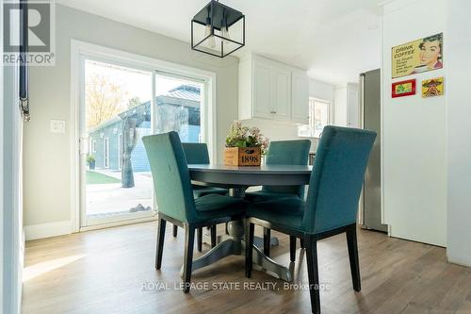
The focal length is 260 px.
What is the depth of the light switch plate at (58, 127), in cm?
264.8
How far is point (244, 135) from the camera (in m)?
1.956
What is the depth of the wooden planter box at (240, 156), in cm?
192.1
